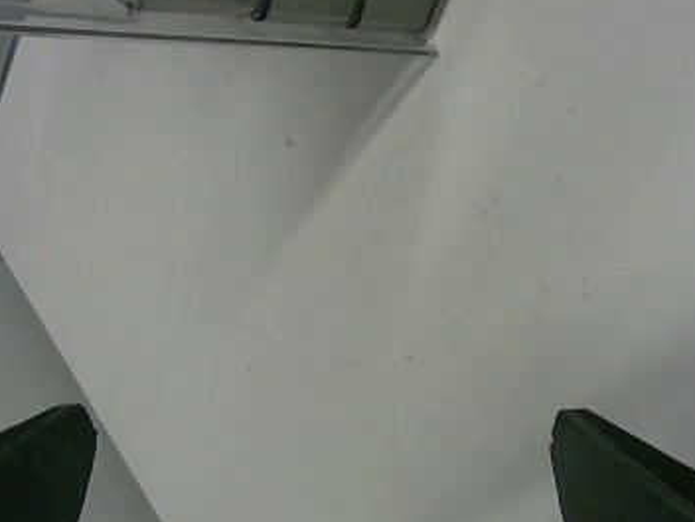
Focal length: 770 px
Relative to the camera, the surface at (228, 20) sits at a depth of 261 mm.
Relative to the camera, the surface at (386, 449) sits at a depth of 409 mm.
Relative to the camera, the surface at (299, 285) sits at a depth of 432 mm.
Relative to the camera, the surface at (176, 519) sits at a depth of 552 mm.
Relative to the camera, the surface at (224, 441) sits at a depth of 501 mm.
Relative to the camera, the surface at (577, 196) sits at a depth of 321 mm.
